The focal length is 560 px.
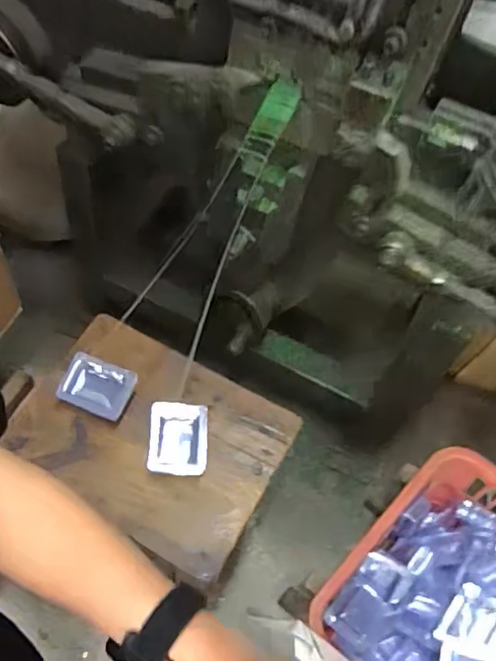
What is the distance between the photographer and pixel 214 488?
0.67 m

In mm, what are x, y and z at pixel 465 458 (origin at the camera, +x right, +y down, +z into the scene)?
(322, 200, 866)

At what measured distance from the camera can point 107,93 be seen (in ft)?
2.76

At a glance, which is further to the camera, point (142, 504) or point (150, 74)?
point (150, 74)

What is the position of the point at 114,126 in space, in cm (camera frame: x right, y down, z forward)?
(-18.9, -26.8, 81.4)

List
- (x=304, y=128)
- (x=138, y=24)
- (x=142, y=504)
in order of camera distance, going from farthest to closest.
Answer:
(x=138, y=24), (x=304, y=128), (x=142, y=504)

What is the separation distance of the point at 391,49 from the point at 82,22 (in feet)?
1.44

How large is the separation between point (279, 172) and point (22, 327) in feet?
2.44

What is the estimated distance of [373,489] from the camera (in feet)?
3.82

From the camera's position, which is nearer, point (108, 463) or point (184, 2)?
point (108, 463)

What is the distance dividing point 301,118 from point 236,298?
349 millimetres

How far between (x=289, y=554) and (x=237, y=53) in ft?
2.83

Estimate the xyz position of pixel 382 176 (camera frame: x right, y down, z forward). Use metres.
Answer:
(0.150, -0.169, 0.729)

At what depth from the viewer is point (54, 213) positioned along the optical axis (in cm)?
136.3

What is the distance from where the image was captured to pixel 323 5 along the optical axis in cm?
64.6

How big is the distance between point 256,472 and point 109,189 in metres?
0.90

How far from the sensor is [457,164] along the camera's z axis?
2.376 ft

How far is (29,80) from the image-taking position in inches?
32.22

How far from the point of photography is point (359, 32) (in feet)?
2.01

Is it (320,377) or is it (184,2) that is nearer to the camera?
(184,2)

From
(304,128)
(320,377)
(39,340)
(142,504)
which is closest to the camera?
(142,504)

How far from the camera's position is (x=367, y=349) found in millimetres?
1465

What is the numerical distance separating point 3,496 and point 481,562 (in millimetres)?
713
